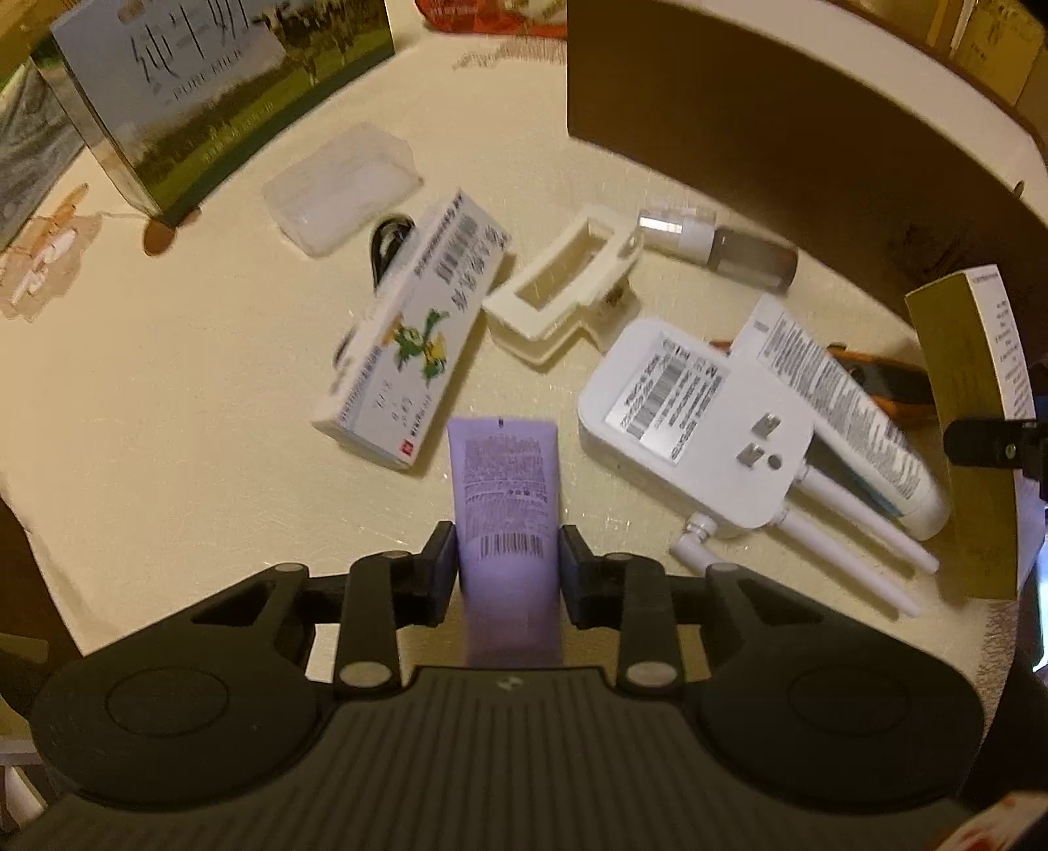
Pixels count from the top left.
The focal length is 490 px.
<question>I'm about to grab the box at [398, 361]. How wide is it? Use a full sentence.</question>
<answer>The box at [398, 361] has a width of 4.3 centimetres.</answer>
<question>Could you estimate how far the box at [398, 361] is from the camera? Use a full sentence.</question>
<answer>The box at [398, 361] appears at a camera distance of 18.7 centimetres.</answer>
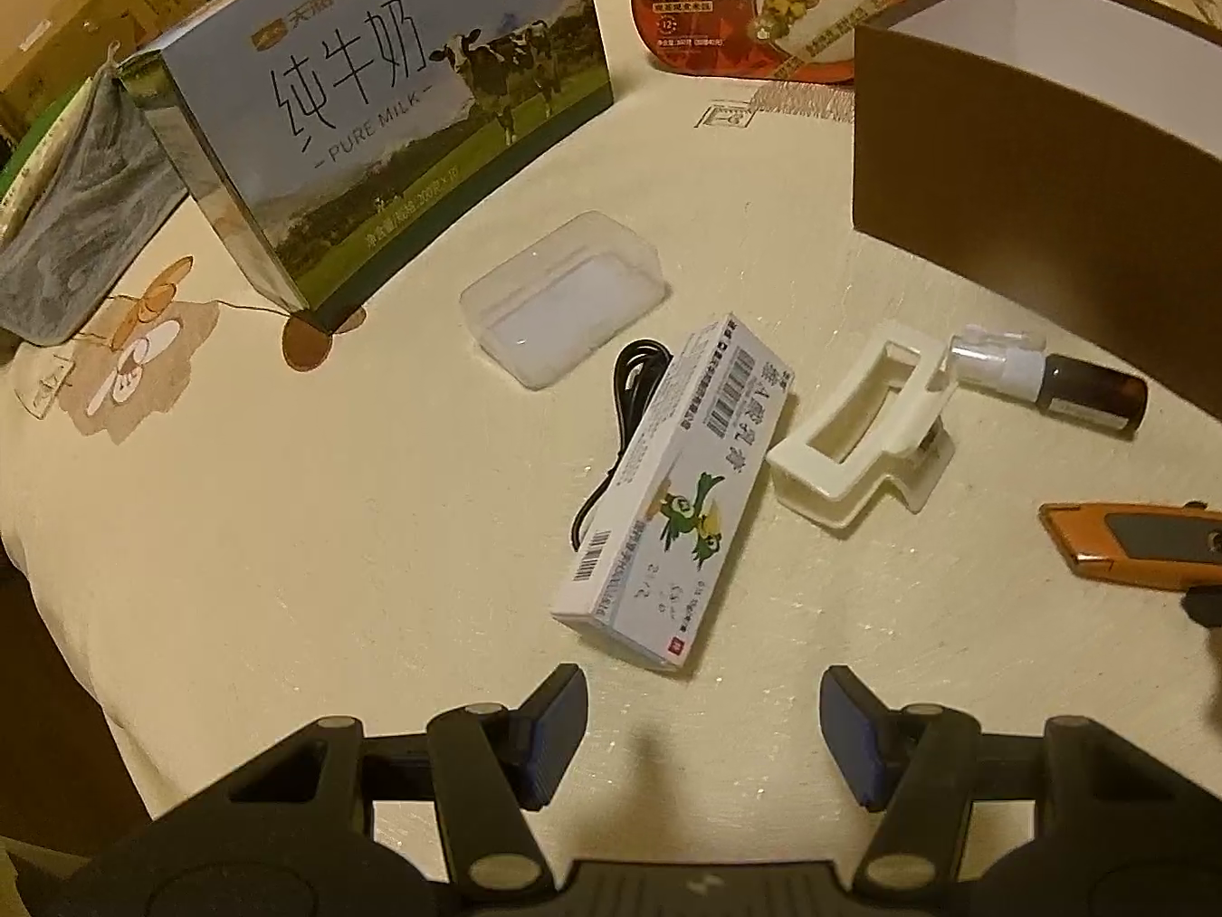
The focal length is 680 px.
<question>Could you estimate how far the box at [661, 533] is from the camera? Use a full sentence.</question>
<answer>The box at [661, 533] appears at a camera distance of 21.2 centimetres.</answer>
